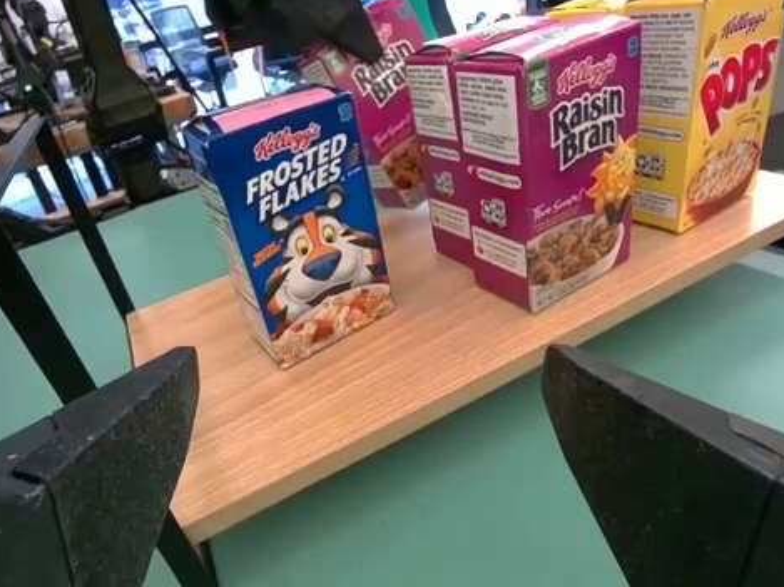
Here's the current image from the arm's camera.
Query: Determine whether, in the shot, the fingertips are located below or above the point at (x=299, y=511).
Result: above
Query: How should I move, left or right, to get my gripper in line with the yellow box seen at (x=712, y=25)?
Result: right
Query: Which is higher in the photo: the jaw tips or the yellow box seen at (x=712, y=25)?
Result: the yellow box seen at (x=712, y=25)
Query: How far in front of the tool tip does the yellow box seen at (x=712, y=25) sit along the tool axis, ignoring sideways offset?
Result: 17.4 cm
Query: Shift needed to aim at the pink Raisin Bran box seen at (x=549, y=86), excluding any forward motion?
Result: right by 7.6 cm / up by 5.4 cm
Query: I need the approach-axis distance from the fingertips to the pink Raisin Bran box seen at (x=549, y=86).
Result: 13.7 cm
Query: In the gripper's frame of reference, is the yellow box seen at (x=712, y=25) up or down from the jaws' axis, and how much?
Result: up by 8.0 cm
